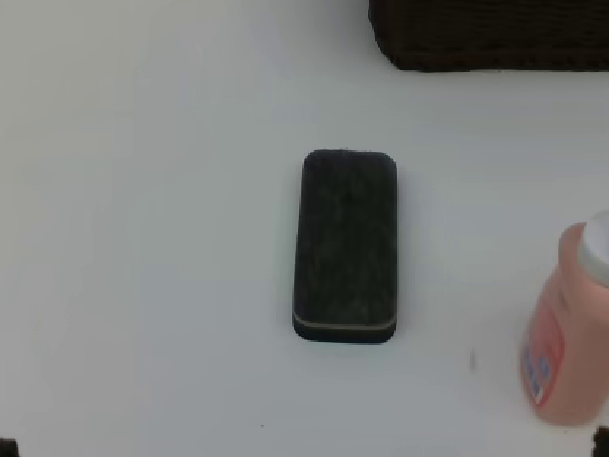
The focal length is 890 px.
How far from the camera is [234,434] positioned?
341 millimetres

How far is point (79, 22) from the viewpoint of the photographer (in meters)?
0.488

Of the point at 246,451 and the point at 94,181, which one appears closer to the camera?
the point at 246,451

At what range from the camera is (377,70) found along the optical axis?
18.16 inches

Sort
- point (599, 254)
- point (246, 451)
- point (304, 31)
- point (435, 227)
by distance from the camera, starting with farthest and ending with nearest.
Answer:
point (304, 31) → point (435, 227) → point (246, 451) → point (599, 254)

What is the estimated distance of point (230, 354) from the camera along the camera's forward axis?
0.362 meters

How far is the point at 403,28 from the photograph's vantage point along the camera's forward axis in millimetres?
441

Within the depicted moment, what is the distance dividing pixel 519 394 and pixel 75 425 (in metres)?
0.173

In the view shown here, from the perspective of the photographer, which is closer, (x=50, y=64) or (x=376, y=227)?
(x=376, y=227)

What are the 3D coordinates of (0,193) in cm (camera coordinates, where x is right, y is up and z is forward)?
(-14.3, 1.7, 41.5)

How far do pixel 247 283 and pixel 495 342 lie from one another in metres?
0.106

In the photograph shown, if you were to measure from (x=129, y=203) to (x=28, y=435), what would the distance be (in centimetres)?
11.8

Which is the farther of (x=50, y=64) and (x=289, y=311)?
(x=50, y=64)

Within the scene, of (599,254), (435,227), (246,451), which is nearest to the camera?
(599,254)

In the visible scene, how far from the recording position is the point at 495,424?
34.3cm

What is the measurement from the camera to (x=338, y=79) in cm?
45.8

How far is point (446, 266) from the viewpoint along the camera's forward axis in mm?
388

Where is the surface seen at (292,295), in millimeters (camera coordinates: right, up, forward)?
(-5, -29, 380)

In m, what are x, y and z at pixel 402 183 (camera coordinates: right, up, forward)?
(0.046, 0.021, 0.417)

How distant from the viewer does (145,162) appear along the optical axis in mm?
426

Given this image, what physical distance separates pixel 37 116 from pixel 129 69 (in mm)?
54

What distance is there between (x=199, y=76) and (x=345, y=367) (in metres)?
0.184

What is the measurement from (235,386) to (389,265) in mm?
81
